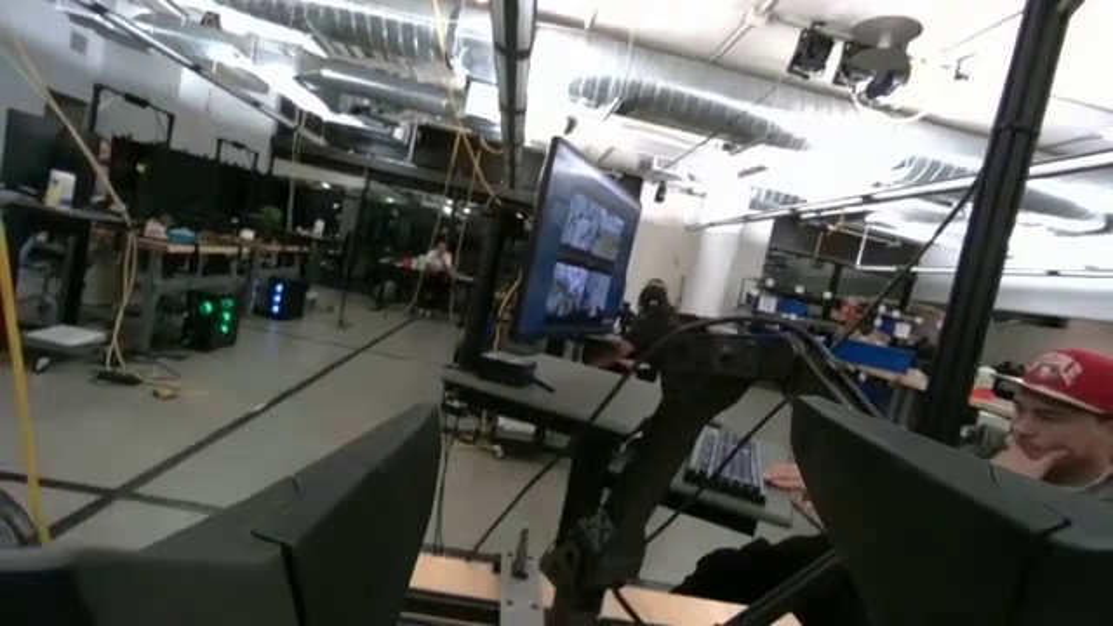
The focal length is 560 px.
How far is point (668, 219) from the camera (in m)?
5.826
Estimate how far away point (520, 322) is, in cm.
117.6
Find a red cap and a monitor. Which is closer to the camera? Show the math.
Red cap: pixel (1082, 376), depth ≈ 105.7 cm
Monitor: pixel (583, 261), depth ≈ 139.2 cm
Comparison: 105.7 < 139.2
Closer: red cap
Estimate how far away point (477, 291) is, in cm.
135.4
